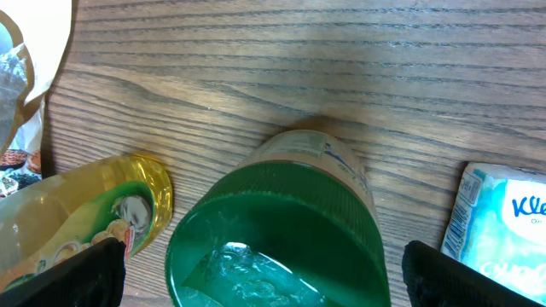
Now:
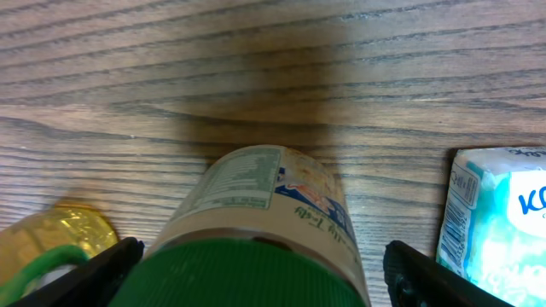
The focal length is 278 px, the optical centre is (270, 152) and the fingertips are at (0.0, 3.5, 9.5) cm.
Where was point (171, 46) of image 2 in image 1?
[258, 44]
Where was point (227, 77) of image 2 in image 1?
[295, 74]
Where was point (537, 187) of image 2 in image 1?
[529, 195]
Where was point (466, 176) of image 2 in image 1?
[472, 180]
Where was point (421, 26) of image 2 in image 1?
[452, 59]
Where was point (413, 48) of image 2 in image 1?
[443, 74]
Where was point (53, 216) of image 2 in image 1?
[131, 159]
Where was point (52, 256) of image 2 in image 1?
[132, 185]
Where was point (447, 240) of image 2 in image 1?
[450, 237]
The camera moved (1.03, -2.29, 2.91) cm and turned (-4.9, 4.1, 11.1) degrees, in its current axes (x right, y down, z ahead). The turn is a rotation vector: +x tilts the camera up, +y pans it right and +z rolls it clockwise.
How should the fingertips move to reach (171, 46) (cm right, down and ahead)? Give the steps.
In image 1: (258, 44)
Lens distortion: small
Corrected for the turn = (258, 44) rotated by (4.9, -4.1, -11.1) degrees = (213, 21)
Shift in x = 213 − 171 = 42 px
Pixels from centre = 213 − 270 = -57 px
Depth = (focal length × move right − pixels from centre × move ahead) ÷ shift = (278 × 1.03 − (-57) × 2.91) ÷ 42 = (286.34 − (-165.87)) ÷ 42 = 452.21 ÷ 42 = 10.8 cm
Right of the camera = (x − centre x) × depth ÷ focal length = (171 − 270) × 10.8 ÷ 278 = -3.8 cm
Down from the camera = (y − centre y) × depth ÷ focal length = (46 − 152) × 10.8 ÷ 278 = -4.1 cm
Offset = (right, down, depth) − fingertips = (-3.8, -4.1, 10.8) − (0.0, 3.5, 9.5) = (-3.8, -7.6, 1.3) cm
If I closed now, would that point be between the fingertips? no
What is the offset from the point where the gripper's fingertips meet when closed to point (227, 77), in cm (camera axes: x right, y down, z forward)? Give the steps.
In image 1: (295, 74)
Lens distortion: small
Corrected for the turn = (295, 74) rotated by (4.9, -4.1, -11.1) degrees = (257, 46)
Shift in y = 46 − 77 = -31 px
Pixels from centre = 46 − 152 = -106 px
Depth = (focal length × move down − pixels from centre × move ahead) ÷ shift = (278 × (-2.29) − (-106) × 2.91) ÷ (-31) = (-636.62 − (-308.46)) ÷ (-31) = -328.16 ÷ (-31) = 10.6 cm
Right of the camera = (x − centre x) × depth ÷ focal length = (227 − 270) × 10.6 ÷ 278 = -1.6 cm
Down from the camera = (y − centre y) × depth ÷ focal length = (77 − 152) × 10.6 ÷ 278 = -2.9 cm
Offset = (right, down, depth) − fingertips = (-1.6, -2.9, 10.6) − (0.0, 3.5, 9.5) = (-1.6, -6.4, 1.1) cm
If I closed now, would that point be between the fingertips? no
